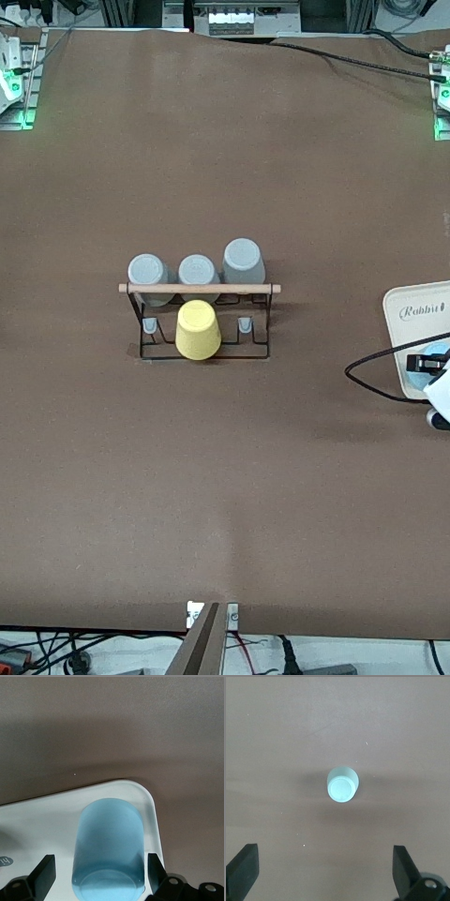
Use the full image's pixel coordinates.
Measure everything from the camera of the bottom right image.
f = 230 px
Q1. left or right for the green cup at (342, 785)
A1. right

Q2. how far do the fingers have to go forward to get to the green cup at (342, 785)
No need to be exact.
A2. 31 cm

